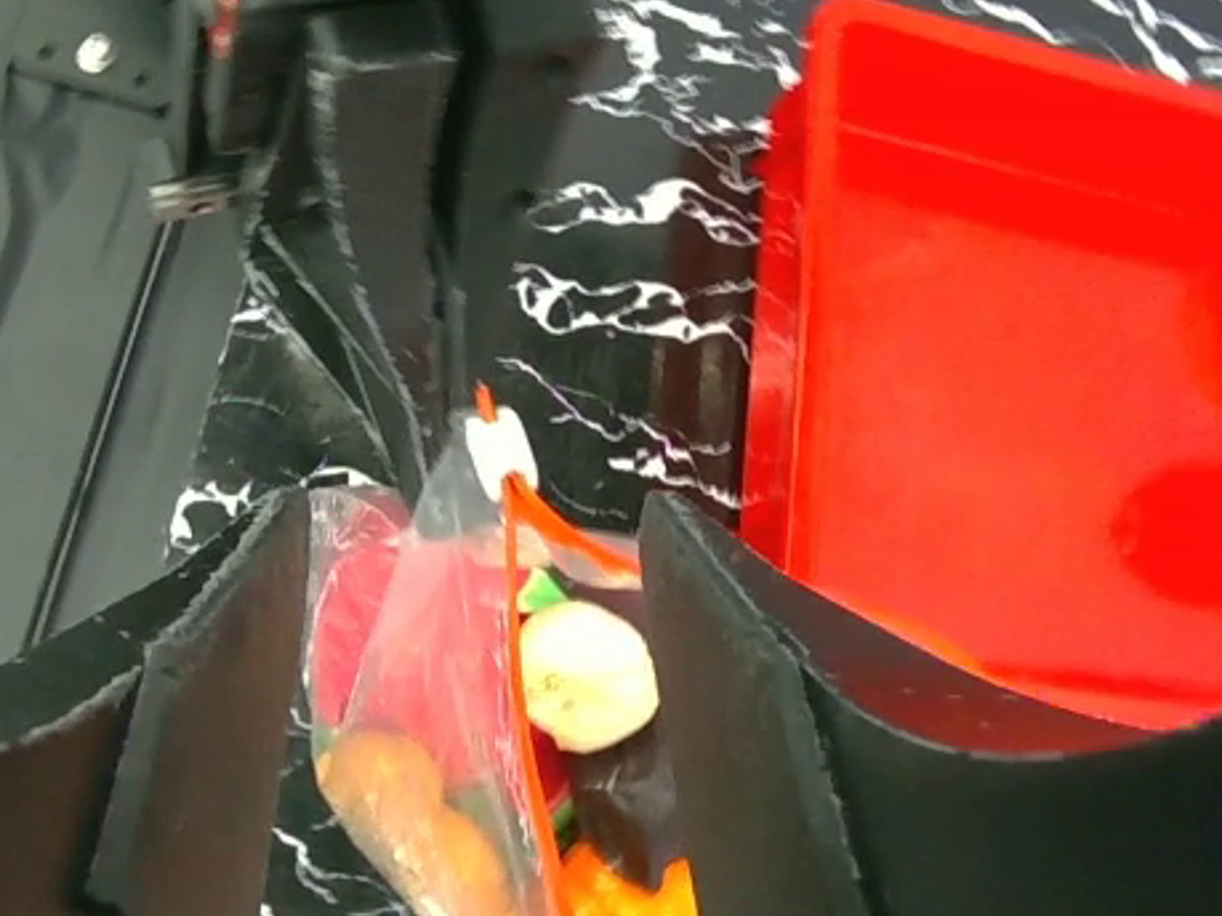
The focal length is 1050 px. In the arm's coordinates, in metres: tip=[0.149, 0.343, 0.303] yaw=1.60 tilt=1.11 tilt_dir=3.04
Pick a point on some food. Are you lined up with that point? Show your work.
Food: pixel (589, 680)
Going straight down, the gripper lands at: (301, 583)
Offset right in the image ≈ 0.078 m
Offset up in the image ≈ -0.034 m
Image right, in the arm's axes = (cos(yaw), sin(yaw)) = (cos(1.60), sin(1.60)) = (-0.029, 1.000)
Image up, in the arm's axes = (-sin(yaw), cos(yaw)) = (-1.000, -0.029)
Move = offset right × image right + offset up × image up = 0.078 × (-0.029, 1.000) + (-0.034) × (-1.000, -0.029) = (0.032, 0.079) m
New position = tip + move = (0.149, 0.343) + (0.032, 0.079) = (0.181, 0.422) m
Distance to move = √(0.032² + 0.079²) = 0.085 m
Lined up (within 0.02 m)? 0.085 ≥ 0.02, so no
